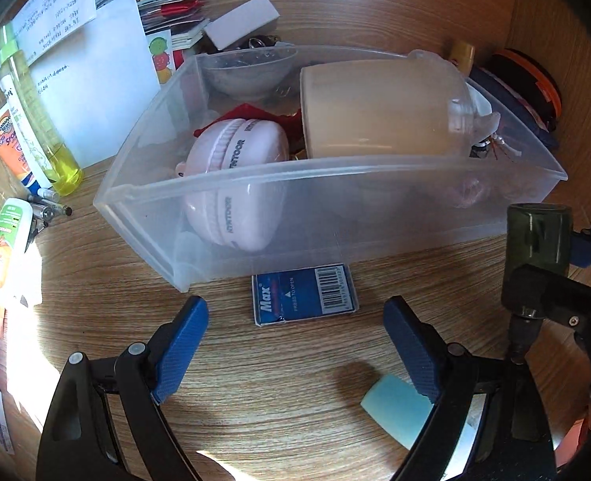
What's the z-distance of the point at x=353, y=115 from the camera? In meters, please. About 0.077 m
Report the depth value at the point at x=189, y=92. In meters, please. About 0.137 m
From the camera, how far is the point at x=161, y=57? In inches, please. About 5.7 in
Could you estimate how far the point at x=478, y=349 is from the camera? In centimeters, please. About 10.0 cm
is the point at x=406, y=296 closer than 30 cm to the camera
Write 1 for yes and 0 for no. 1
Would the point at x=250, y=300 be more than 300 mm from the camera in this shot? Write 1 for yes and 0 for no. 0
